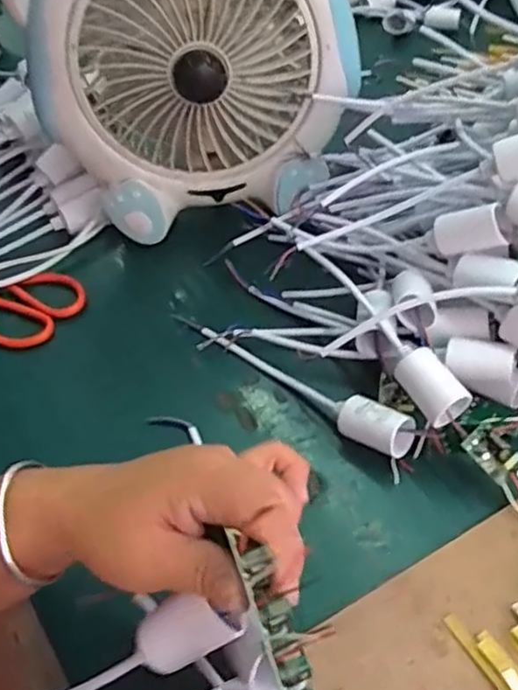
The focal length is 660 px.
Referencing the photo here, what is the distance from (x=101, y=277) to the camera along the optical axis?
0.604 m

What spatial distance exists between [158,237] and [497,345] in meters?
0.312

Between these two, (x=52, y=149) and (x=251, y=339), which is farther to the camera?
(x=52, y=149)

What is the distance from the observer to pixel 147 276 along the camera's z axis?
59.1 centimetres

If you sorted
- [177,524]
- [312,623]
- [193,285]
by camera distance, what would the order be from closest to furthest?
1. [177,524]
2. [312,623]
3. [193,285]

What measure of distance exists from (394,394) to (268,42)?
11.11 inches

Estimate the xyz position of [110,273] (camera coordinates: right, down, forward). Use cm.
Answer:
(-13.2, -6.5, 60.7)

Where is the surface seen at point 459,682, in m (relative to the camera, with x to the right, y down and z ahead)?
(0.104, 0.174, 0.335)

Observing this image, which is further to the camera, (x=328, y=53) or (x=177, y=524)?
(x=328, y=53)

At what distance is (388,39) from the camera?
0.829 meters

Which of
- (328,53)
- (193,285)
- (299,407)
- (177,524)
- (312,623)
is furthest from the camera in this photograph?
(193,285)

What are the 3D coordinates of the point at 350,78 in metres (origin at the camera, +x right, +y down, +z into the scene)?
(0.075, -0.217, 0.533)

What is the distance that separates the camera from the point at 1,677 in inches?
17.44

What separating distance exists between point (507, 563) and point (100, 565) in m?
0.226

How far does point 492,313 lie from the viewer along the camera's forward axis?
419mm

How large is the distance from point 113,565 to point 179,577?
0.032m

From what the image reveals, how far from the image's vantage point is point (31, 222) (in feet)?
2.055

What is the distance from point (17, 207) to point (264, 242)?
0.245 metres

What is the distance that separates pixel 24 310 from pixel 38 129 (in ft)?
0.622

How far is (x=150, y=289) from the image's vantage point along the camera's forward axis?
57.8cm

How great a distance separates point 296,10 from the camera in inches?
19.04

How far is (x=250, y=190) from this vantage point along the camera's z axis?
585mm

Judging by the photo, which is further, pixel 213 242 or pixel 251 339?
pixel 213 242
